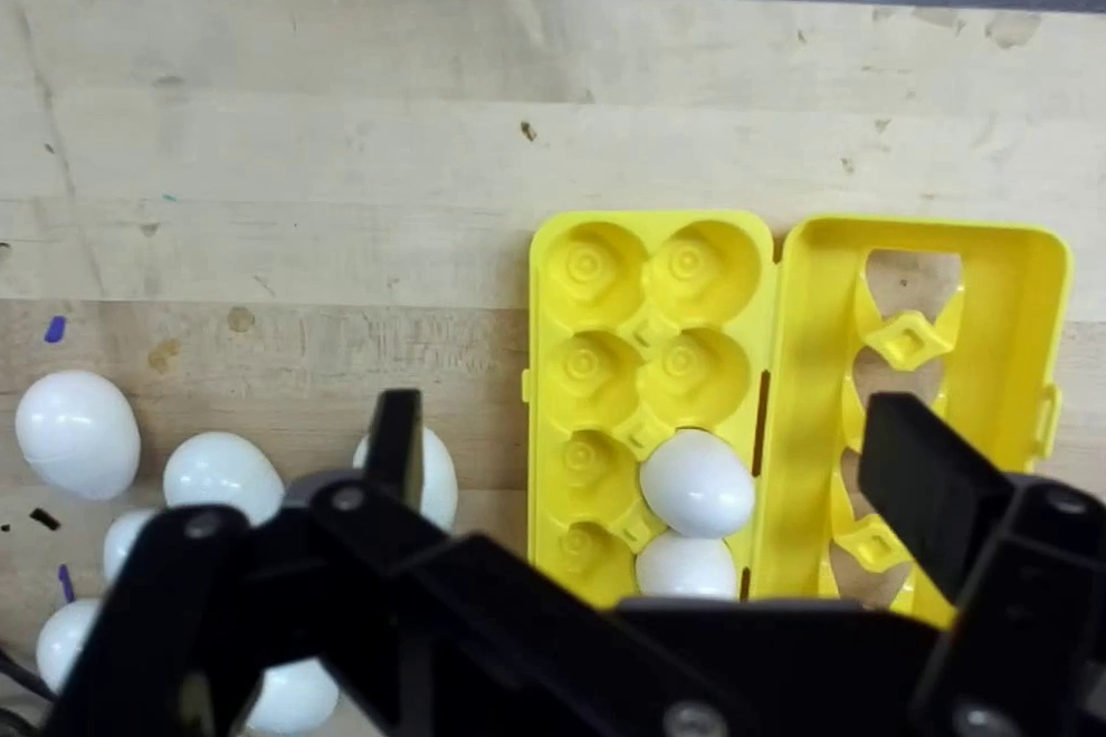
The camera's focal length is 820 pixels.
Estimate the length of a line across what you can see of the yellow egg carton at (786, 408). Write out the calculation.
Actual size ≈ 20.5 cm
Opposite edges: (530, 408), (1058, 408)
Size in the image = 1058 − 530 = 528 px
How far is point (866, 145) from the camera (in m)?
0.363
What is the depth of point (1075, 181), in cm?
37.2
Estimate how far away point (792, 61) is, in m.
0.352
